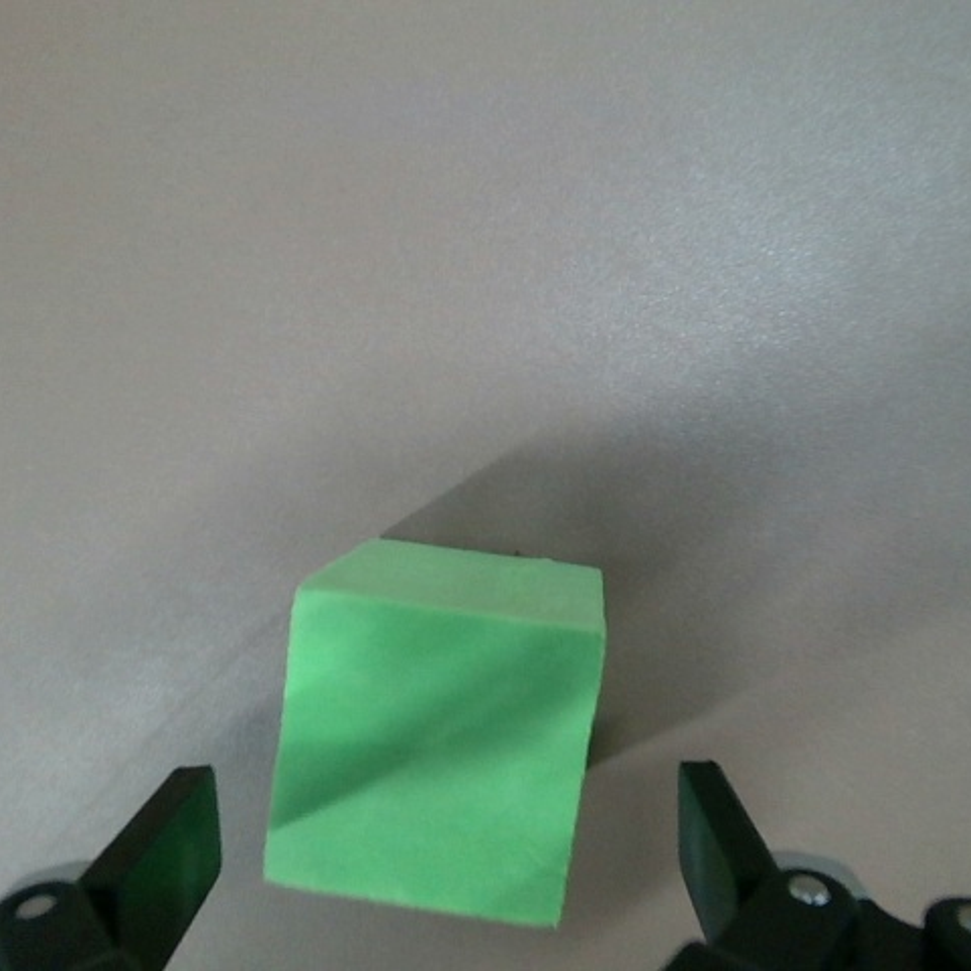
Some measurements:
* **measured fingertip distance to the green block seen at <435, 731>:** 0.021 meters
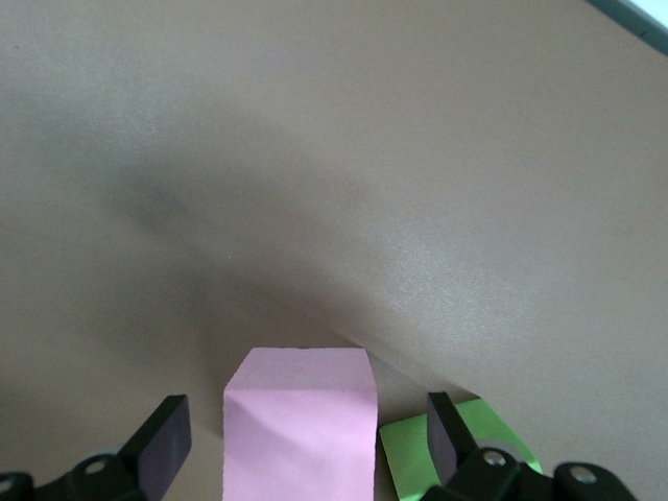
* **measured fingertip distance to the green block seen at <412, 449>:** 0.069 meters
